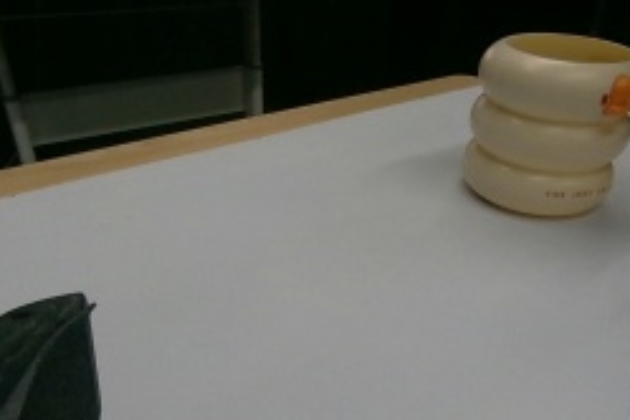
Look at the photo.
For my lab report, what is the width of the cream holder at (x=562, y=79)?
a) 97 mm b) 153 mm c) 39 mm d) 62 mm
a) 97 mm
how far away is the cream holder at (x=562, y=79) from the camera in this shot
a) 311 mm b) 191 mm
a) 311 mm
